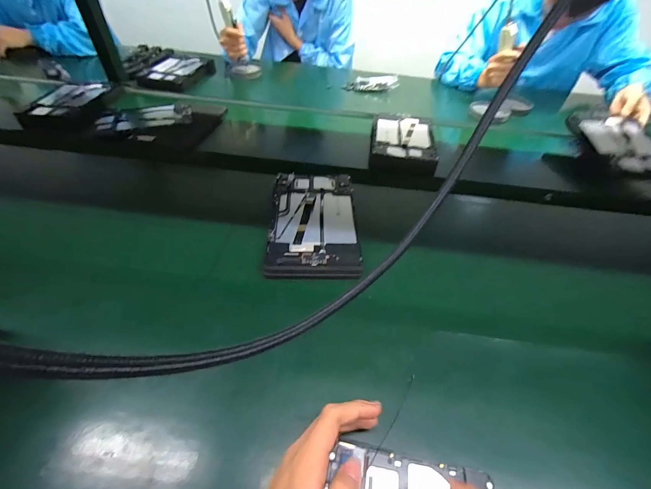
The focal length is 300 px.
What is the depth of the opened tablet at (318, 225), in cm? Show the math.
Endpoints: (312, 175), (312, 278)
Physical span ~ 18.5 cm
Apparent span = 278 - 175 = 103 px
Distance from the camera = focal length * physical span / apparent span = 300 * 18.5 / 103 = 53.9 cm
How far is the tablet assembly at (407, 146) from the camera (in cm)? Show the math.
Endpoints: (369, 154), (438, 154)
Physical span ~ 18.2 cm
Apparent span = 438 - 369 = 69 px
Distance from the camera = focal length * physical span / apparent span = 300 * 18.2 / 69 = 79.1 cm
